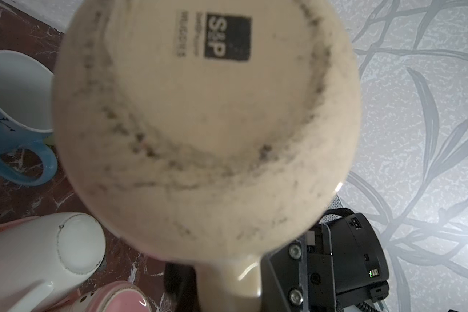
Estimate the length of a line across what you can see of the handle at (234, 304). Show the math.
Physical size ~ 1.7 cm
Edge pixels: (200, 306), (261, 303)
Apparent size = sqrt((261 - 200)**2 + (306 - 303)**2) = 61 px
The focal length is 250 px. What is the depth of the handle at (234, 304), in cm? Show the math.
Distance from the camera = focal length * physical size / apparent size = 250 * 1.7 / 61 = 7.0 cm
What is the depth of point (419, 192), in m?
0.63
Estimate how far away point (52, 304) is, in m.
0.21
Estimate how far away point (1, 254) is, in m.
0.20
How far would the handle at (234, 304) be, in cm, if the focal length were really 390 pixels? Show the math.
Distance from the camera = focal length * physical size / apparent size = 390 * 1.7 / 61 = 10.9 cm
